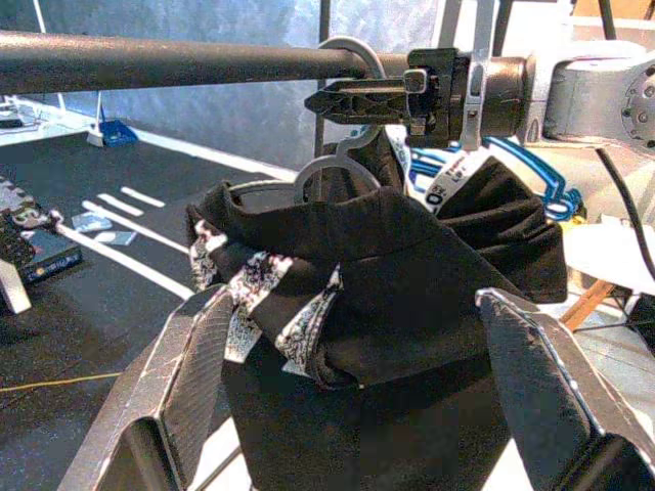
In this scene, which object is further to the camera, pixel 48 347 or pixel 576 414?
pixel 48 347

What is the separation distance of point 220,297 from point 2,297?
57.42 inches

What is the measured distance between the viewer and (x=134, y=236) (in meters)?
1.616

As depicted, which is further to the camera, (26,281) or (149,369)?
(26,281)

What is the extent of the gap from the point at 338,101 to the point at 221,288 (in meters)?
0.204

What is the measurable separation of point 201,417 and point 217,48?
13.6 centimetres

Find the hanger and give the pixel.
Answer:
(377, 63)

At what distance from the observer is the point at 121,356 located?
1099 mm

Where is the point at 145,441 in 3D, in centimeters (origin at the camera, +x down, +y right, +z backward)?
(3.1, -2.9, -6.5)

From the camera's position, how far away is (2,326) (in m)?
1.152

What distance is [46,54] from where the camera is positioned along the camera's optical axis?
0.110m

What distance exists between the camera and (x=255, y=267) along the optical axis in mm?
333

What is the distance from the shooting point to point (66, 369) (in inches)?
41.36

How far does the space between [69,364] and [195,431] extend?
1.211m

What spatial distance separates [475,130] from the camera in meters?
0.260

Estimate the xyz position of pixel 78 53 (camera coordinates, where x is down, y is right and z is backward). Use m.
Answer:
(-0.054, -0.071, -0.117)

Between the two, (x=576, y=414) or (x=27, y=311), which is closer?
(x=576, y=414)

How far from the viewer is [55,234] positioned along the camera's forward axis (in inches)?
61.81
